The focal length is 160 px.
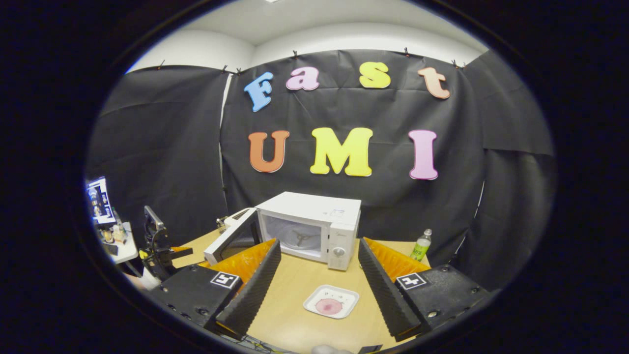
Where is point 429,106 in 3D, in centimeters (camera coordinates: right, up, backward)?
(64.4, 48.7, -63.1)

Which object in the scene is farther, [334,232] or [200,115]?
[200,115]

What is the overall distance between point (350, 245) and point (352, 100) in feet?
2.784

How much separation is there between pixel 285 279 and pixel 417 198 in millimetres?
801

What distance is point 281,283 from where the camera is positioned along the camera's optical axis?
46.6cm

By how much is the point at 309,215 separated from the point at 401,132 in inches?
26.97

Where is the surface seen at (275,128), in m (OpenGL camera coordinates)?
(-0.271, 0.388, -0.948)

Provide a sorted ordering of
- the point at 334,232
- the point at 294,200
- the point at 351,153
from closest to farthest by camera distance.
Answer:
the point at 334,232 → the point at 294,200 → the point at 351,153

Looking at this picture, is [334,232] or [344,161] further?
[344,161]

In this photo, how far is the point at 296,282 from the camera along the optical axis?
18.79 inches

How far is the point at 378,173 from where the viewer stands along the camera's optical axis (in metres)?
0.821

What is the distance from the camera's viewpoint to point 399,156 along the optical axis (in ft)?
2.507

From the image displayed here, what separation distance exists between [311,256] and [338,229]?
0.238 m

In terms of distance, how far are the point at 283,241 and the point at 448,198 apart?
95.2 cm

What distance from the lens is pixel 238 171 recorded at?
998mm

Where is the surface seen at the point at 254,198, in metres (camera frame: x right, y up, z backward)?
(-0.441, -0.142, -1.038)

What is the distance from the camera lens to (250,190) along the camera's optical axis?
3.368 feet

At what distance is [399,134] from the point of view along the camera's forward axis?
2.437 ft

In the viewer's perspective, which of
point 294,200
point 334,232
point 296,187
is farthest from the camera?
point 296,187

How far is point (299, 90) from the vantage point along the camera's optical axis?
878 mm

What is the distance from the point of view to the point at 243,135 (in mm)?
960

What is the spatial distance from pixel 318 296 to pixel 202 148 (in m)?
1.144
